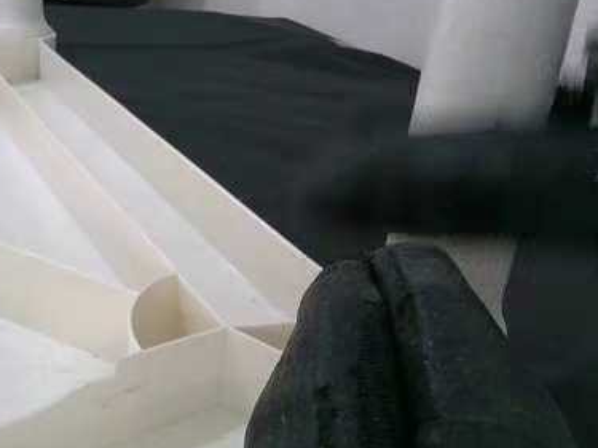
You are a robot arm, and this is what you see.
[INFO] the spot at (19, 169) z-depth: 32.9 centimeters
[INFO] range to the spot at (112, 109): 37.5 centimeters
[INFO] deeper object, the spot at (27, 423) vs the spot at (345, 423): the spot at (27, 423)
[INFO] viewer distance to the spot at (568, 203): 13.6 centimeters
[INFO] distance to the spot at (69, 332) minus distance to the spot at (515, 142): 7.9 centimeters
